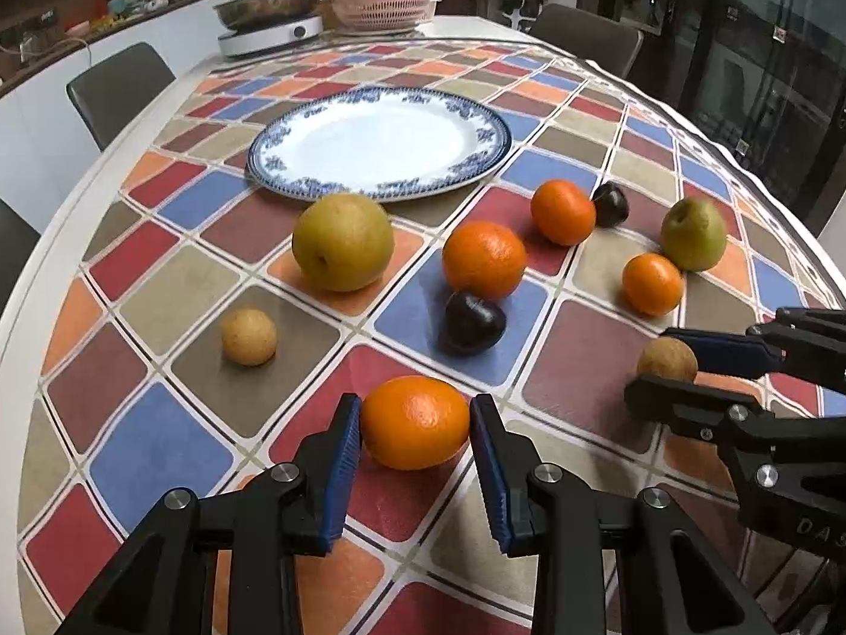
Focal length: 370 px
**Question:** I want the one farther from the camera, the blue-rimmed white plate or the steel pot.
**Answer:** It would be the steel pot.

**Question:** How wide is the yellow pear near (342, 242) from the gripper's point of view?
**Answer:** That'd be about 1.9 inches.

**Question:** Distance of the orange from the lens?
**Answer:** Around 4.2 inches.

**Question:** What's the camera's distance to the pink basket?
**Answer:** Roughly 22.8 inches from the viewpoint.

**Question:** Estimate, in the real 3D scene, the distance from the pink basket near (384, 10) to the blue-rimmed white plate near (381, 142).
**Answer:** ~22.3 inches

